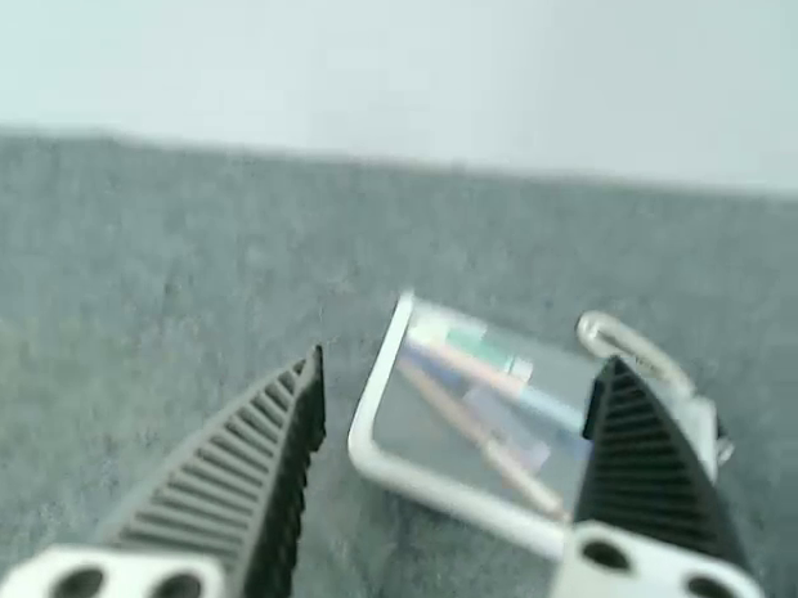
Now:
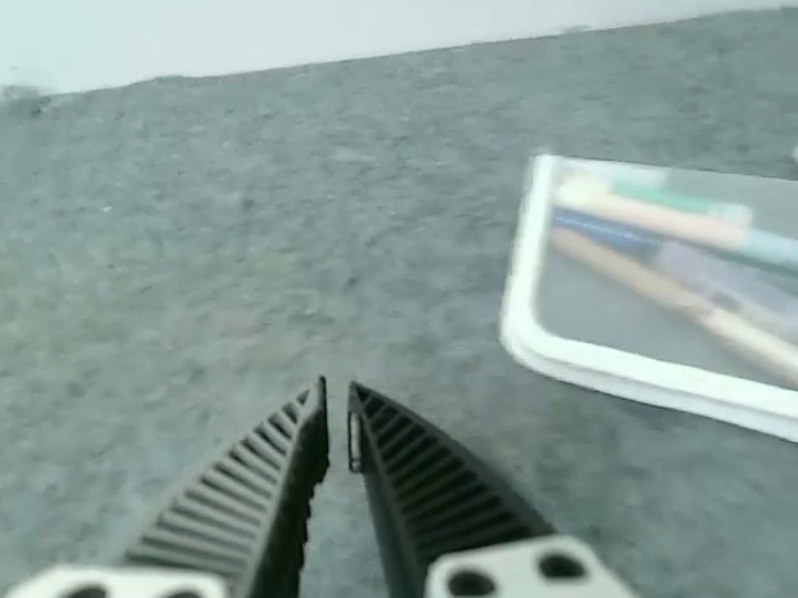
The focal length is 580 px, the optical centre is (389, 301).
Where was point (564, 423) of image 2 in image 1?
[377, 516]
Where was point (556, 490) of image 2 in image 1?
[360, 565]
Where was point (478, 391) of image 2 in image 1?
[322, 483]
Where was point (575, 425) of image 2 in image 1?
[384, 517]
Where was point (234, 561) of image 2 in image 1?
on the gripper
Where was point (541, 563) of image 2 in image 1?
on the gripper
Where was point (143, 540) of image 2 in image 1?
on the gripper
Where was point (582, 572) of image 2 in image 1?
on the gripper
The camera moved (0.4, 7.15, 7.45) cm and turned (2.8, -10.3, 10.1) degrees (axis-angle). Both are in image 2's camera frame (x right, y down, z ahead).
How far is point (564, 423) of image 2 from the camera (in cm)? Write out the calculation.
Match in image 1: (377, 516)
Lens distortion: small
With the camera's turn undone = (377, 516) rotated by (-2.8, 10.3, -10.1) degrees = (525, 543)
Disparity in y = 543 − 423 = 120 px
Pixels from centre = 543 − 301 = 242 px
Depth = (focal length × move down − pixels from centre × move ahead) ÷ disparity = (580 × 7.15 − 242 × 7.45) ÷ 120 = (4147 − 1802.9) ÷ 120 = 2344.1 ÷ 120 = 19.5 cm
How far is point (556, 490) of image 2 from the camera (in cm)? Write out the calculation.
Match in image 1: (360, 565)
Lens distortion: small
With the camera's turn undone = (360, 565) rotated by (-2.8, 10.3, -10.1) degrees = (516, 596)
Disparity in y = 596 − 490 = 106 px
Pixels from centre = 596 − 301 = 295 px
Depth = (focal length × move down − pixels from centre × move ahead) ÷ disparity = (580 × 7.15 − 295 × 7.45) ÷ 106 = (4147 − 2197.75) ÷ 106 = 1949.25 ÷ 106 = 18.4 cm
